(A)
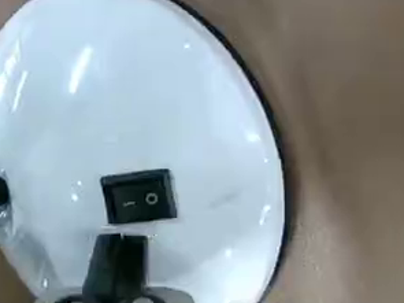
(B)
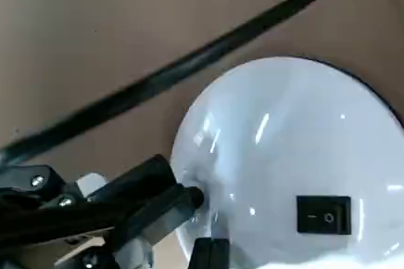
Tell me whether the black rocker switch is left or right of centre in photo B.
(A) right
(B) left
(A) right
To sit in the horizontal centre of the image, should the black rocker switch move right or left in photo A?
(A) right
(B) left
(A) right
